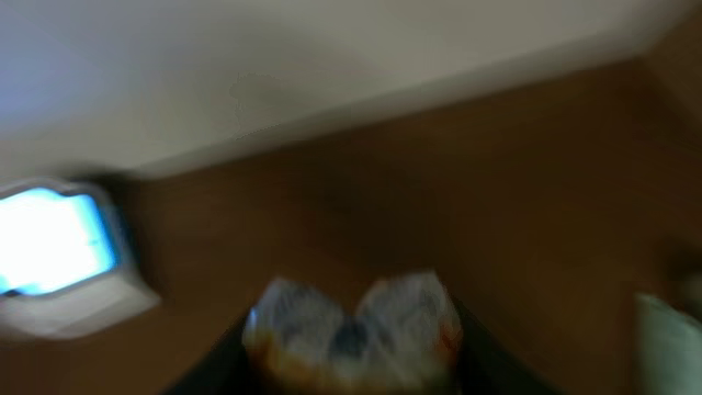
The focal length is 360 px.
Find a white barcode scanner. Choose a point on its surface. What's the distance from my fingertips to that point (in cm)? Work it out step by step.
Where the fingertips would meet: at (347, 326), depth: about 9.5 cm
White barcode scanner: at (74, 290), depth: about 29.9 cm
Forward = object depth - fingertip depth = 29.9 - 9.5 = 20.4 cm
Right of the fingertips: about -23.2 cm
Down from the fingertips: about 4.5 cm
Total distance = sqrt(forward^2 + right^2 + down^2) = sqrt(20.4^2 + (-23.2)^2 + 4.5^2) = 31.2 cm
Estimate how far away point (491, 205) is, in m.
0.432
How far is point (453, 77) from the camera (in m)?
0.496
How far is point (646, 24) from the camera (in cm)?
51.0
